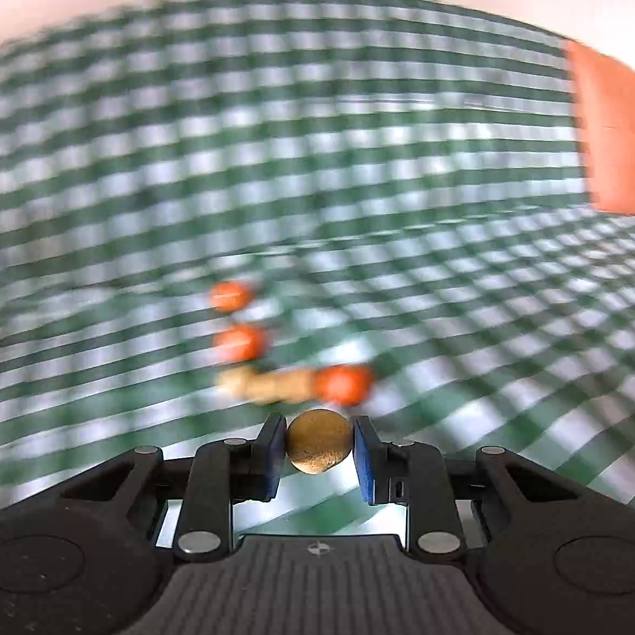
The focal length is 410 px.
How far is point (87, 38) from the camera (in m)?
0.399
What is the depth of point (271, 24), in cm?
48.1
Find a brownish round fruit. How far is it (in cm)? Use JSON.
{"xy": [318, 442], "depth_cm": 12.8}
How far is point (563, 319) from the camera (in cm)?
39.6
